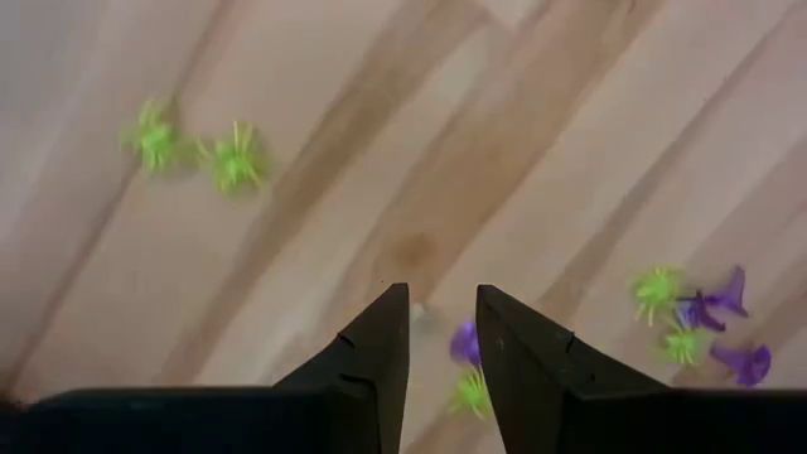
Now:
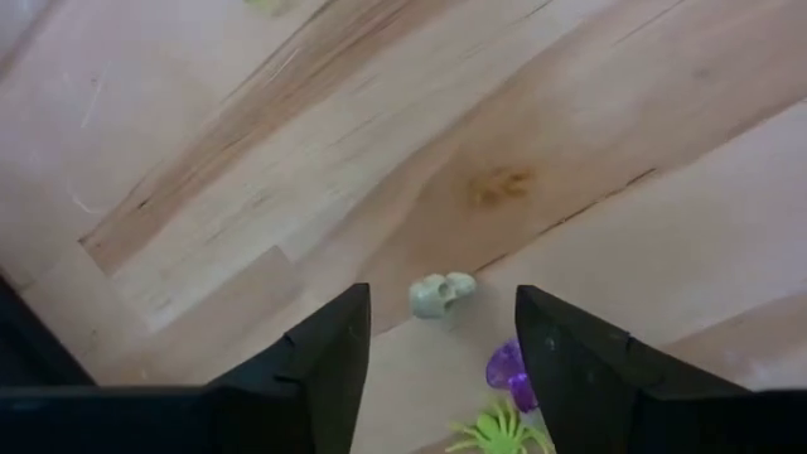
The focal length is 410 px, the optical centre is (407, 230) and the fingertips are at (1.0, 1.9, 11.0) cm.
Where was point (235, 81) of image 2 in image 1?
[236, 243]
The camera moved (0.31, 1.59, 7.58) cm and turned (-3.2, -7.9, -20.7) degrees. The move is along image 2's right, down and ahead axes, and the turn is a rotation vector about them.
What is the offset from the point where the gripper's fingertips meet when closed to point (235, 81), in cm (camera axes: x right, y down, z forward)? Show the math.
Match in image 1: (236, 243)
Lens distortion: small
Corrected for the turn = (236, 243) rotated by (3.2, 7.9, 20.7) degrees = (308, 172)
Disparity in y = 172 - 81 = 91 px
Pixels from centre = 172 - 230 = -58 px
Depth = (focal length · move down - pixels from centre · move ahead) / disparity = (410 · 1.59 - (-58) · 7.58) / 91 = (651.9 - (-439.64)) / 91 = 1091.54 / 91 = 12.0 cm
Right of the camera = (x - centre x) · depth / focal length = (235 - 407) · 12.0 / 410 = -5.0 cm
Down from the camera = (y - centre y) · depth / focal length = (81 - 230) · 12.0 / 410 = -4.4 cm
Offset = (right, down, depth) - fingertips = (-5.0, -4.4, 12.0) - (1.0, 1.9, 11.0) = (-6.0, -6.3, 1.0) cm
Would the fingertips close on that exact spot? no
